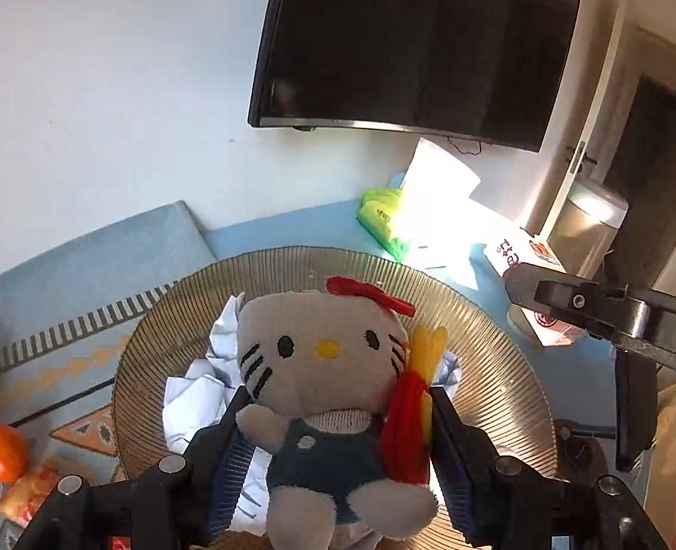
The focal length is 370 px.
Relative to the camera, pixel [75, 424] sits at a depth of 19.5 centimeters.
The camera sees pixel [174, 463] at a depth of 7.0 centimeters.
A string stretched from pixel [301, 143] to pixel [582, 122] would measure 174.8 centimeters.
